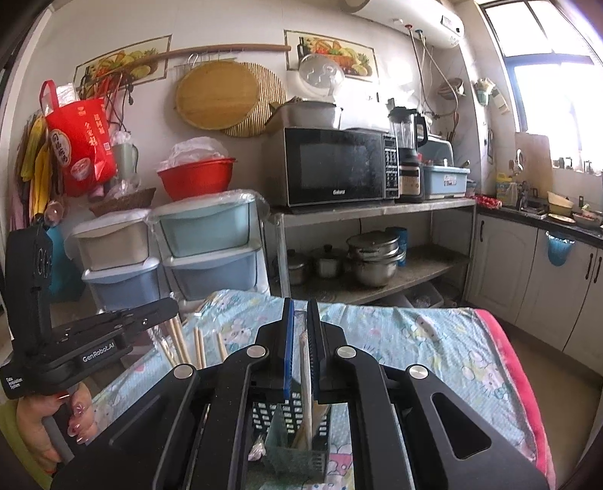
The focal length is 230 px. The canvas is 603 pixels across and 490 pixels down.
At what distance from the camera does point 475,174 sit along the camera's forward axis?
124.8 cm

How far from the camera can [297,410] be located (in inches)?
8.83

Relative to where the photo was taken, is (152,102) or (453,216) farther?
(453,216)

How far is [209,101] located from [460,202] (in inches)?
51.85

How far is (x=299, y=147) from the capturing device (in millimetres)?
693

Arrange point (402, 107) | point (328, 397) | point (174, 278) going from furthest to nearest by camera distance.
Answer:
1. point (402, 107)
2. point (174, 278)
3. point (328, 397)

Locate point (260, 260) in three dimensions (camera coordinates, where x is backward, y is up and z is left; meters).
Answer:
(-0.799, -0.054, 0.142)

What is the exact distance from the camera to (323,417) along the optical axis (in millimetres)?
193

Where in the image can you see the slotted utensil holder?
(292, 436)

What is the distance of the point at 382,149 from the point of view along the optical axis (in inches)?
31.75

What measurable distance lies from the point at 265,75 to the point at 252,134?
32.3 centimetres

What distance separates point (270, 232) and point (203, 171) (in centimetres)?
32.1

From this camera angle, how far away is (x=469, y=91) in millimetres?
1048

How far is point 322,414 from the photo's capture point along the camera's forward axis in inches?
7.60

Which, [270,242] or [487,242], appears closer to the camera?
[270,242]

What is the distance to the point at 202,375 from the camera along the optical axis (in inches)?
2.69

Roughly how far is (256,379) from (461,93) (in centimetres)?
187.4

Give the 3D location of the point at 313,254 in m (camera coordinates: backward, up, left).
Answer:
(-1.097, -0.043, -0.058)
